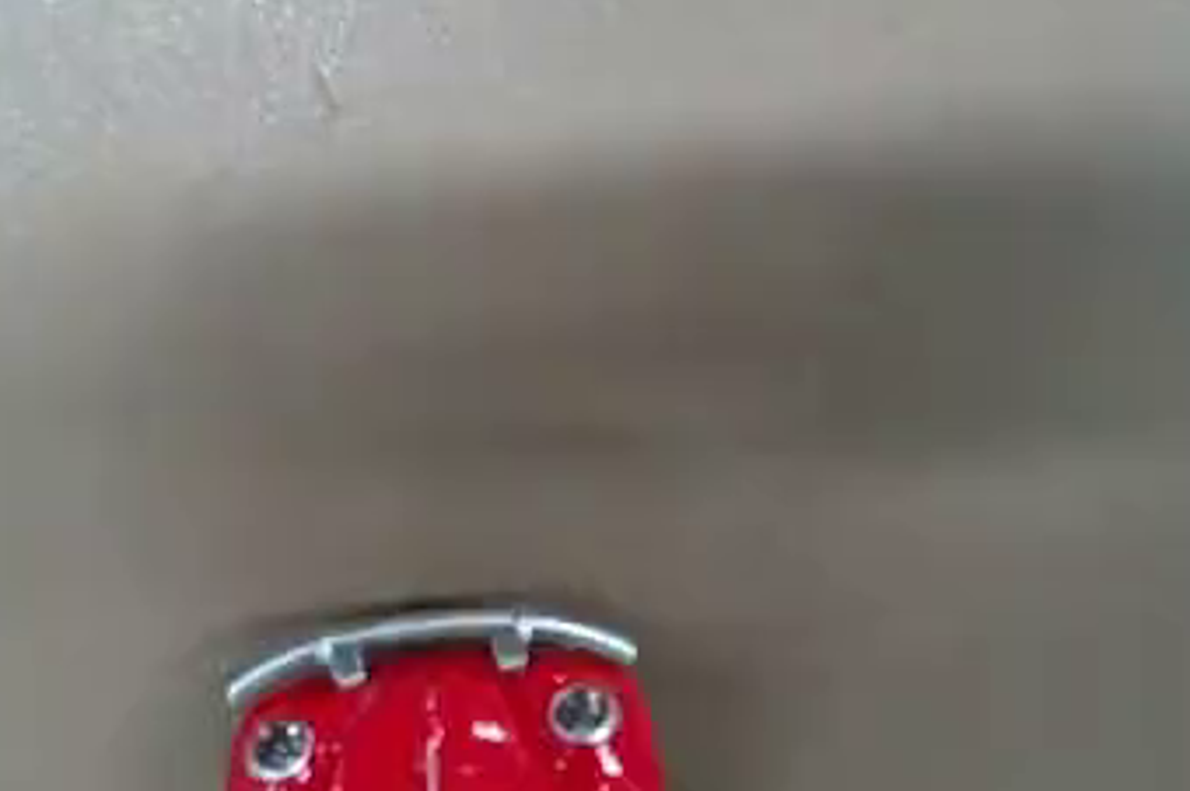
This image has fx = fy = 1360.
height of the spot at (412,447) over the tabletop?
0.0 centimeters
